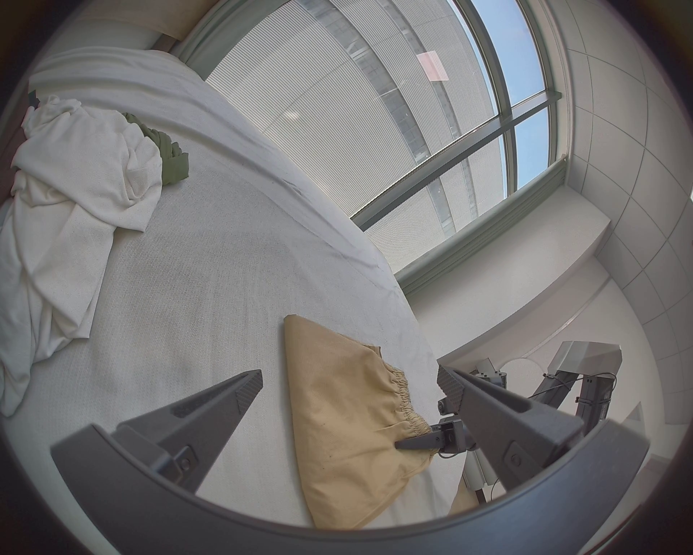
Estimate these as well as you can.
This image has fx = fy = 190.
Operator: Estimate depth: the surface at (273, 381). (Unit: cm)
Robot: 17.4cm, roughly.
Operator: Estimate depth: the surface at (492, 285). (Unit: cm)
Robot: 159.7cm, roughly.
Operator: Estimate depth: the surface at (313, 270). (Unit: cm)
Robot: 38.4cm, roughly.
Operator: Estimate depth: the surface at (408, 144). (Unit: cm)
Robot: 110.6cm, roughly.
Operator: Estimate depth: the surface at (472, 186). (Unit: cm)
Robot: 135.2cm, roughly.
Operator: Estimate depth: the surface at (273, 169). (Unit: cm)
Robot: 52.7cm, roughly.
